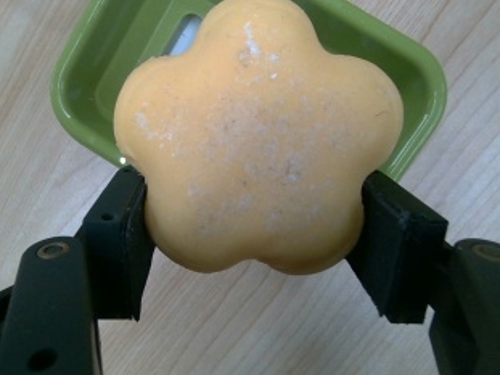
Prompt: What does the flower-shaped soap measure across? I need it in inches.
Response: It's about 2.6 inches across.

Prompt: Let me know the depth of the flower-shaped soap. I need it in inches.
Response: Roughly 3.0 inches from the viewpoint.

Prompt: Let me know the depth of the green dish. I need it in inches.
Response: Somewhere near 5.8 inches.

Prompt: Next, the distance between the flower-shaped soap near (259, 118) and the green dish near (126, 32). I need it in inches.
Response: About 3.9 inches apart.

